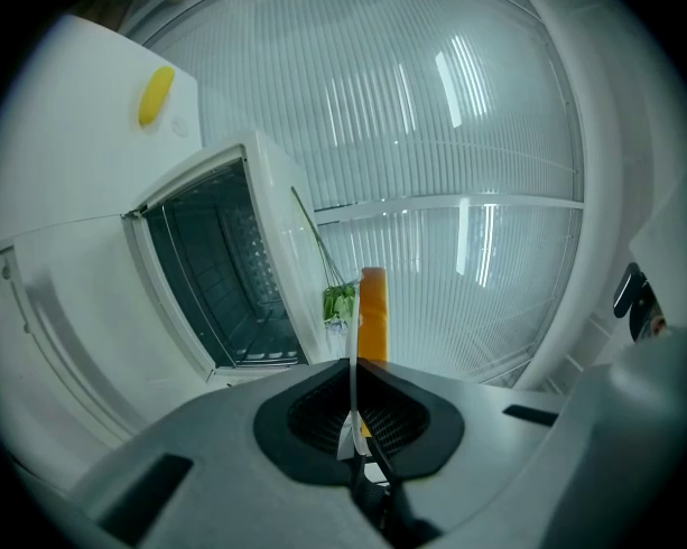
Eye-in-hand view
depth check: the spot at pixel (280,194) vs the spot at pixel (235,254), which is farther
spot at pixel (235,254)
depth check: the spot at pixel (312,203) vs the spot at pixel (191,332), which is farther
spot at pixel (312,203)
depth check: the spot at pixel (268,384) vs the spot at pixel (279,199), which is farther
spot at pixel (279,199)
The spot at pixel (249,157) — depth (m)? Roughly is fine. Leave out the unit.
0.15
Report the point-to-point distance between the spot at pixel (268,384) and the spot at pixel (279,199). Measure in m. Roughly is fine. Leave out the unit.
0.20
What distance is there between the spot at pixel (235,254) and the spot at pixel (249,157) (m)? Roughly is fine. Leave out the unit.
0.32
